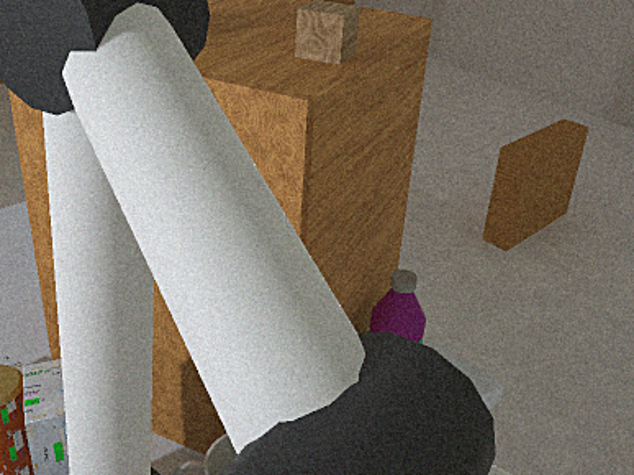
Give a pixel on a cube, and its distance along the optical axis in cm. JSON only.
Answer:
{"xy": [326, 31], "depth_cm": 60.5}

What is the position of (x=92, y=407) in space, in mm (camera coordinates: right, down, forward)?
(-147, 111, 460)

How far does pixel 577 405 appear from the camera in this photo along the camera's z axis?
5.997 feet

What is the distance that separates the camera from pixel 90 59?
30.1cm

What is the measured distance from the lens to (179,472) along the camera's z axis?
67.7 cm

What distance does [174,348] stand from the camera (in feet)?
2.40

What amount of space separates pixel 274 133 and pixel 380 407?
1.187ft

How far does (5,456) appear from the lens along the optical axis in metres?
0.71

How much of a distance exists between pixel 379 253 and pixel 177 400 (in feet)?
0.95

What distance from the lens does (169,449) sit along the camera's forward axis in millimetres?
797

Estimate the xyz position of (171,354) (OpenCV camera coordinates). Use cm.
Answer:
(-15.4, 12.4, 73.9)

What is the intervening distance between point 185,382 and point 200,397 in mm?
22

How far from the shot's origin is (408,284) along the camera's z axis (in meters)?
0.78

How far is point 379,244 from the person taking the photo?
83.7 cm

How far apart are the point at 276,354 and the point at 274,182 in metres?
0.35
